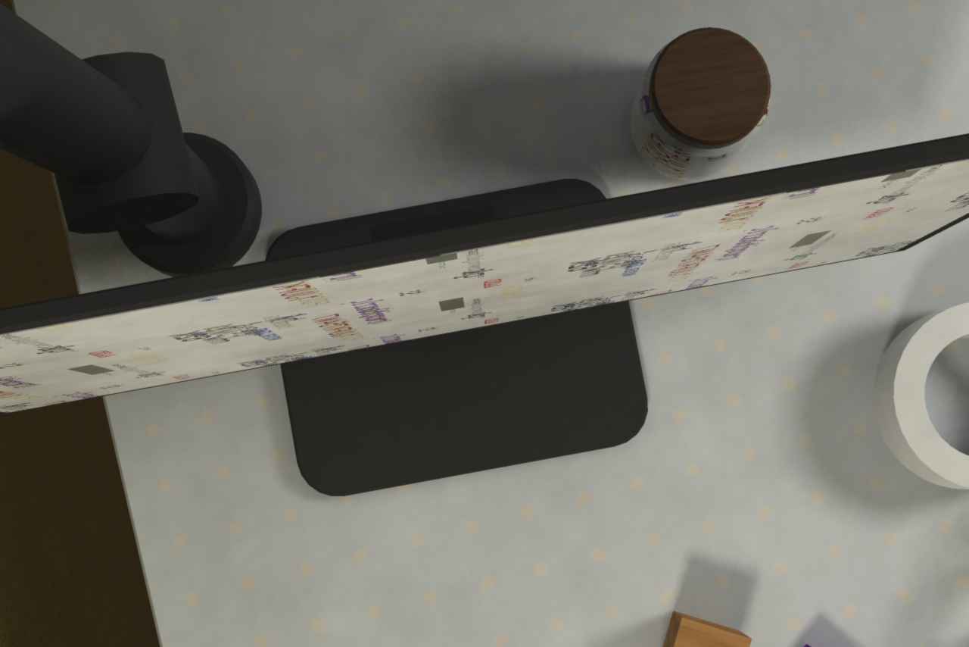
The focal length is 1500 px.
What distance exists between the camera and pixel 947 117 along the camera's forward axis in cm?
95.3

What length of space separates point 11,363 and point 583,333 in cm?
39.8

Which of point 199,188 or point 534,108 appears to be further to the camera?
point 534,108

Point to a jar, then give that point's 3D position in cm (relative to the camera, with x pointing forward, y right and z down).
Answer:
[700, 104], at (85.2, 12.3, -12.4)

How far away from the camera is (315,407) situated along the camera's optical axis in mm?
926

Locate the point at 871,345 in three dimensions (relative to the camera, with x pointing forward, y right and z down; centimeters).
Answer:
(93.9, 24.2, 1.4)

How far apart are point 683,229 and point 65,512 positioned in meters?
0.759

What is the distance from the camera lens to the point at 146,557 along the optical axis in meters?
0.928

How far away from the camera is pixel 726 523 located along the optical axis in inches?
36.58

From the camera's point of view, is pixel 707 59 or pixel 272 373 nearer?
pixel 707 59

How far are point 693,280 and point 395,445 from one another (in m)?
0.225

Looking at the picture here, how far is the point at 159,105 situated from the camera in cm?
73.5

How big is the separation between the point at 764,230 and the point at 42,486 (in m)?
0.707

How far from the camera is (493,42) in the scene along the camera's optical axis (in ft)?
3.143

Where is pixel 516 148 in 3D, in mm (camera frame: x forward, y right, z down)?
(952, 20, -111)

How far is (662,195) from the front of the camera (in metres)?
0.539

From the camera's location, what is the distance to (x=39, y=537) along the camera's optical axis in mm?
1119

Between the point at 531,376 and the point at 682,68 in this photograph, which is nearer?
the point at 682,68
